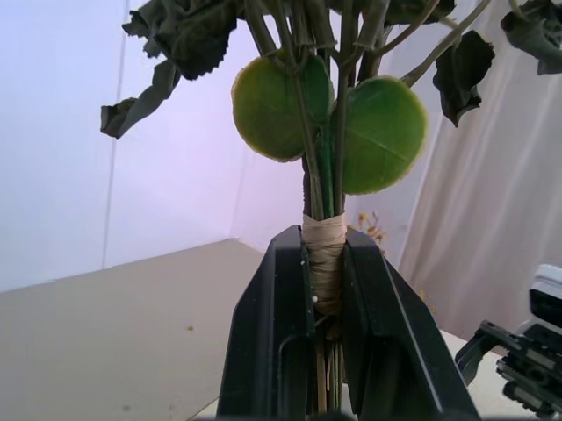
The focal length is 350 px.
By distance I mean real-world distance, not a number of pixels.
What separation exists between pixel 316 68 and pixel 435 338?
0.196 feet

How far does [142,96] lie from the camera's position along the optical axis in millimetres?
104

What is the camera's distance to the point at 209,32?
88 millimetres

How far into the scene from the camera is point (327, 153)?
0.254ft

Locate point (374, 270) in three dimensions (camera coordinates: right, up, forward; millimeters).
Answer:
(20, -12, 74)

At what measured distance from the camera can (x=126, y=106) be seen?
10.6 cm

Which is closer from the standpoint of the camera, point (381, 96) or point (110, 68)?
point (381, 96)

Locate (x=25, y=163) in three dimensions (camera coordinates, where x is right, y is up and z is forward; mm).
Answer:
(-390, 76, 522)

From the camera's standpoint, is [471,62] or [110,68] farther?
[110,68]

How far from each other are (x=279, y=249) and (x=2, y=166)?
586 mm

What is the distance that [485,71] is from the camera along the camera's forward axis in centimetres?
11.4

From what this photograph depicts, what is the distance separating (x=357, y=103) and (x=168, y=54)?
0.05m

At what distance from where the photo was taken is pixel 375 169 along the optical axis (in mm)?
78

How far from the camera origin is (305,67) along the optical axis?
7.6cm

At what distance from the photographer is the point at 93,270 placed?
679 mm

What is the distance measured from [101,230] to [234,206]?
0.39 m

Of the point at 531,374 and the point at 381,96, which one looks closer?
the point at 381,96

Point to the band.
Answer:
(325,262)
